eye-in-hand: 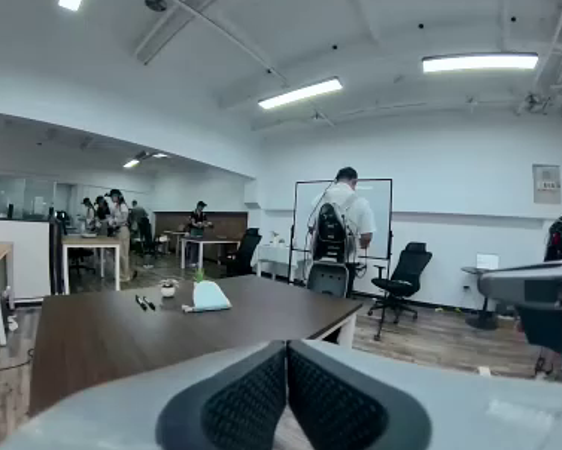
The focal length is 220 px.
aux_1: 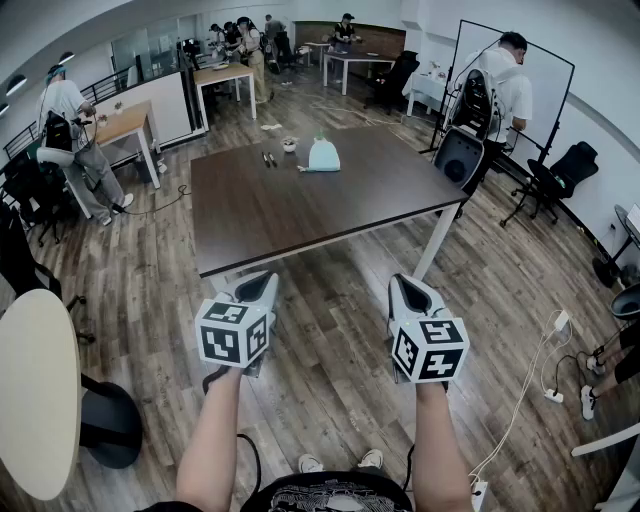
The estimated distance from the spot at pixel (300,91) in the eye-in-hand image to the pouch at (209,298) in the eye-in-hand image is 2.61 m.
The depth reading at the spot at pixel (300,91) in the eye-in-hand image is 2.52 m.
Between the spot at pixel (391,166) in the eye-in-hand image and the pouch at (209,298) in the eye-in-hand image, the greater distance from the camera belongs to the spot at pixel (391,166) in the eye-in-hand image.
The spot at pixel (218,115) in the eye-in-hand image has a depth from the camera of 3.75 m.
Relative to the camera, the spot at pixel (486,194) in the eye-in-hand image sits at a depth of 2.38 m.
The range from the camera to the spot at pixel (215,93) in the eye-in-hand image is 3.50 m.
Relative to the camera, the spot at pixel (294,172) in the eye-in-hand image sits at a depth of 4.17 m.
